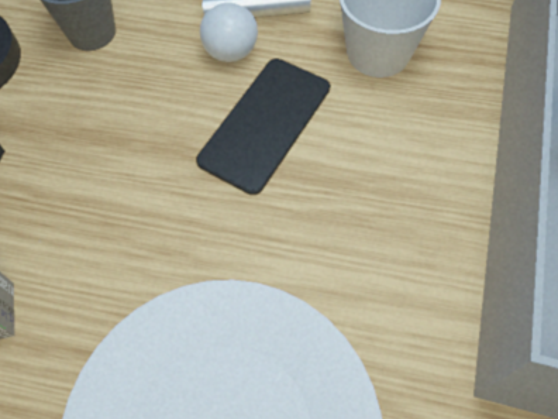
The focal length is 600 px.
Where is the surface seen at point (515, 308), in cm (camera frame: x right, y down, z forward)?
(15.2, 6.3, 39.3)

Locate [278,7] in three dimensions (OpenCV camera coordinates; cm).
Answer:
(-0.1, -20.7, 60.1)

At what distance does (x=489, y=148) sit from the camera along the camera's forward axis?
0.54m

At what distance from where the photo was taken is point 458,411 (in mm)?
447

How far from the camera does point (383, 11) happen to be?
58.7cm

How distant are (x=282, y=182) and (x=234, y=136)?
0.06m

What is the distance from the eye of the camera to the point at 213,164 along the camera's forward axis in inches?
20.92

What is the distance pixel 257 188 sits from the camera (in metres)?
0.52

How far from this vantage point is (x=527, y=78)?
0.49 meters

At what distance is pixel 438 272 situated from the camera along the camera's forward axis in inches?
19.42

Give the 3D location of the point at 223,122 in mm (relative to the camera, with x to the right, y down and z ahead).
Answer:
(-52, -82, 551)

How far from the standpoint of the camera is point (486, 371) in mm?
429

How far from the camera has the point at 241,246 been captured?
0.51 meters
